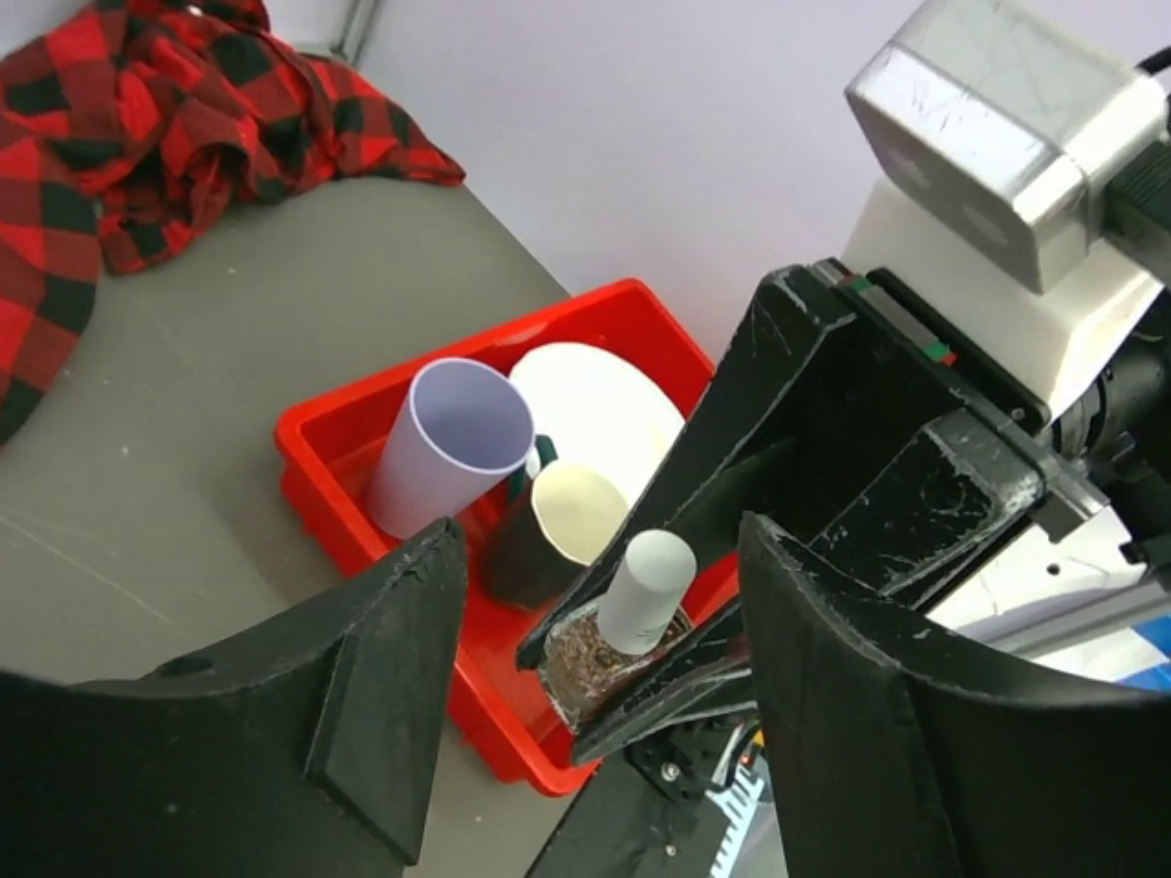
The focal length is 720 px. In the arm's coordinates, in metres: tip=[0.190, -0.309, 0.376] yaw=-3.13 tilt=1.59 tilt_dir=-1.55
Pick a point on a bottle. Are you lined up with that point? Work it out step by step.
Bottle: at (646, 582)
Going straight down, the gripper lands at: (254, 847)
Gap right in the image ≈ 0.011 m
Gap up in the image ≈ -0.009 m (measured parallel to the ground, though from here the point appears above the landing spot)
Image right, in the arm's axes = (cos(yaw), sin(yaw)) = (cos(-3.13), sin(-3.13)) = (-1.000, -0.012)
Image up, in the arm's axes = (-sin(yaw), cos(yaw)) = (0.012, -1.000)
Move = gap right × image right + gap up × image up = 0.011 × (-1.000, -0.012) + (-0.009) × (0.012, -1.000) = (-0.011, 0.009) m
New position = tip + move = (0.190, -0.309) + (-0.011, 0.009) = (0.179, -0.300) m
Distance to move = √((-0.011)² + 0.009²) = 0.014 m
Lined up (within 0.02 m)? 0.014 < 0.02, so yes
